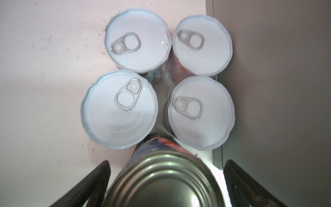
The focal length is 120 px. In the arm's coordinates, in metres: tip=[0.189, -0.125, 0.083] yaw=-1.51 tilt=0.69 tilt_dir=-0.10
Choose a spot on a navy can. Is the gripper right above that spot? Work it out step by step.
Navy can: at (164, 181)
Where the gripper would land: (165, 168)
Error right in the picture ≈ -0.004 m
Error up in the picture ≈ 0.001 m
Picture right, in the arm's axes = (cos(yaw), sin(yaw)) = (cos(-1.51), sin(-1.51)) = (0.061, -0.998)
Picture up, in the arm's axes = (-sin(yaw), cos(yaw)) = (0.998, 0.061)
Move = error right × picture right + error up × picture up = -0.004 × (0.061, -0.998) + 0.001 × (0.998, 0.061) = (0.001, 0.004) m
Target = tip + move = (0.189, -0.125) + (0.001, 0.004) = (0.190, -0.121) m
Distance to move = √(0.001² + 0.004²) = 0.004 m
Lined up (within 0.02 m)? 0.004 < 0.02, so yes
